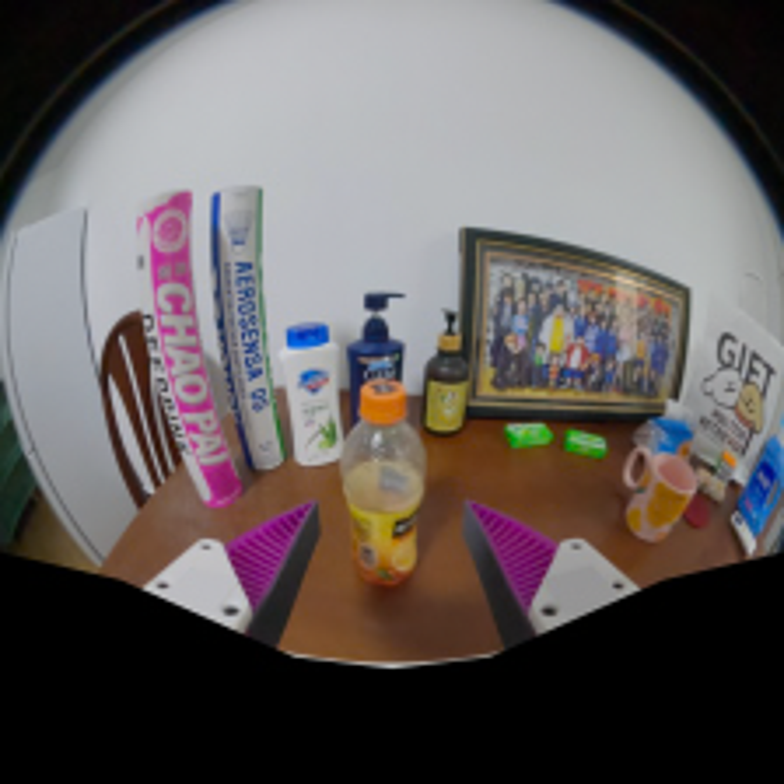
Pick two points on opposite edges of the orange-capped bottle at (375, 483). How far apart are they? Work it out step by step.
Real span ≈ 5.9 cm
Endpoints: (344, 483), (425, 483)
Apparent span = 425 − 344 = 81 px
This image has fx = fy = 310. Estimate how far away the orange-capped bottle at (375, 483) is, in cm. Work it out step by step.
Depth = focal length × real span / apparent span = 310 × 5.9 / 81 = 22.6 cm
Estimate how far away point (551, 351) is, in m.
0.531
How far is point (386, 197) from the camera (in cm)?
51.1
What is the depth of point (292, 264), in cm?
57.8
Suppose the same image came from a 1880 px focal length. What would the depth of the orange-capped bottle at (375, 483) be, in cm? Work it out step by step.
Depth = focal length × real span / apparent span = 1880 × 5.9 / 81 = 136.9 cm
